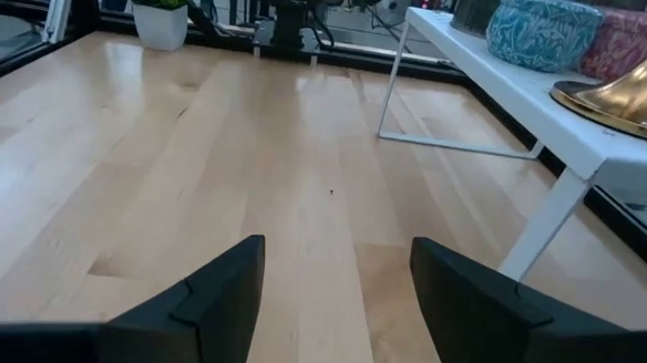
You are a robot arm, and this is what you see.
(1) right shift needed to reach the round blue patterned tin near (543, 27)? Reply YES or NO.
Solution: YES
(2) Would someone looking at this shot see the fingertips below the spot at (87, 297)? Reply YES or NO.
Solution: NO
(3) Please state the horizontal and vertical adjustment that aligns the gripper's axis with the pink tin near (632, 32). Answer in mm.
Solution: 186 millimeters right / 70 millimeters up
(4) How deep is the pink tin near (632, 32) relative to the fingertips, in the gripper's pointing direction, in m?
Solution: 0.143 meters
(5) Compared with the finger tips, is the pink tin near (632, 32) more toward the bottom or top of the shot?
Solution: top
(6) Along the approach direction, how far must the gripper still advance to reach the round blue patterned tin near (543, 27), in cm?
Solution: 14.1 centimeters
